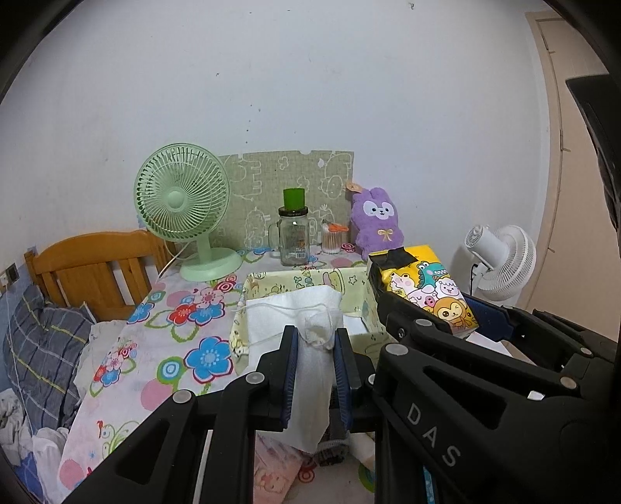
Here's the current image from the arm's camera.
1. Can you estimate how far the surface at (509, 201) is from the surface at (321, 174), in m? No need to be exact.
0.85 m
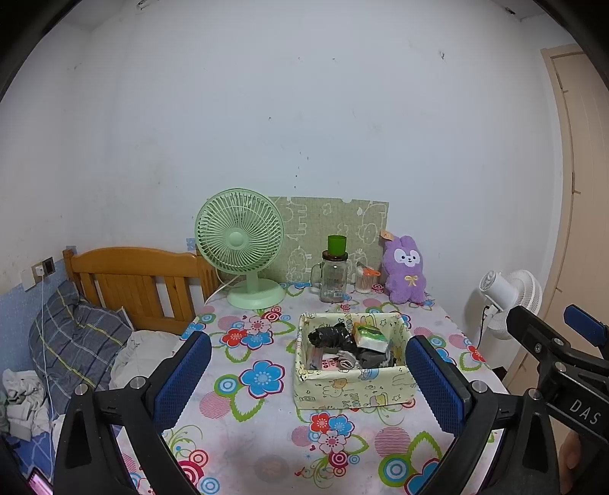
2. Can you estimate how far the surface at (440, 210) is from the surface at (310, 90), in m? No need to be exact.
0.59 m
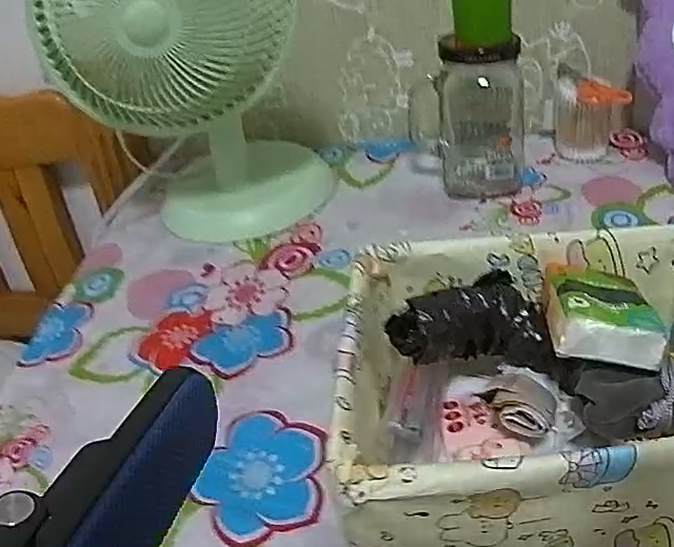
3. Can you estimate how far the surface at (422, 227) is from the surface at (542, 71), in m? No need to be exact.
0.24 m
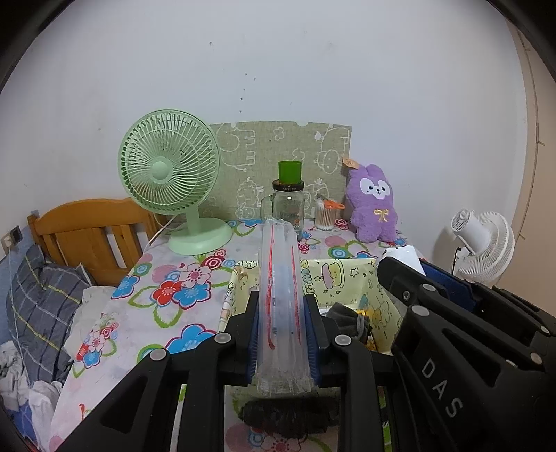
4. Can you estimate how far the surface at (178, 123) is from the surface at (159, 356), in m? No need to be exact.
0.37 m
